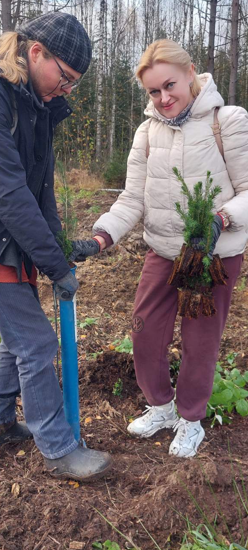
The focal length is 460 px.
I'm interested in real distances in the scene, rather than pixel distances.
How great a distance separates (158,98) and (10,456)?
2165mm

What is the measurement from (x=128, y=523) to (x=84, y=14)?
90.6 feet

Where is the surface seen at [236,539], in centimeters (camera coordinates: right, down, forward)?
(50, 117, 208)

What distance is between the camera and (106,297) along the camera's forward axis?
5.52 meters

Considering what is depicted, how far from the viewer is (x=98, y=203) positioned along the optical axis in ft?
30.8

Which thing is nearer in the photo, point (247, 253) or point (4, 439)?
point (4, 439)

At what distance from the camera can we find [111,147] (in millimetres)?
16707

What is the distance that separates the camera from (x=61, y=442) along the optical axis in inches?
94.1

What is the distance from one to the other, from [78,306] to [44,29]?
333 centimetres

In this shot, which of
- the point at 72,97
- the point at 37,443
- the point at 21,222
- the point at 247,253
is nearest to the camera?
the point at 21,222

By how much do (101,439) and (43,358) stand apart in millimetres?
875

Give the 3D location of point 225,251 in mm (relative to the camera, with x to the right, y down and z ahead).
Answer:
(533, -124, 2438)

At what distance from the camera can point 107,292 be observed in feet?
18.4

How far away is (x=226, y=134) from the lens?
2.33 metres

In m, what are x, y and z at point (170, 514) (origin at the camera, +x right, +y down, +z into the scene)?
(0.22, 1.11, 2.18)

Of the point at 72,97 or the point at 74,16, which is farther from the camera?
the point at 72,97

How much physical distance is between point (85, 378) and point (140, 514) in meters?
1.40

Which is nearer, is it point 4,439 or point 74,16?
point 74,16

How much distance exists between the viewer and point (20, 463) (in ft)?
8.76

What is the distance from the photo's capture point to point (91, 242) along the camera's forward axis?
8.43ft

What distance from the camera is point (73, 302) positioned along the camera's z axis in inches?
97.7

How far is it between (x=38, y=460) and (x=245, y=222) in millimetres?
1741

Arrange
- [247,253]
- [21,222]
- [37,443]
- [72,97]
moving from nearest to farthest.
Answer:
1. [21,222]
2. [37,443]
3. [247,253]
4. [72,97]
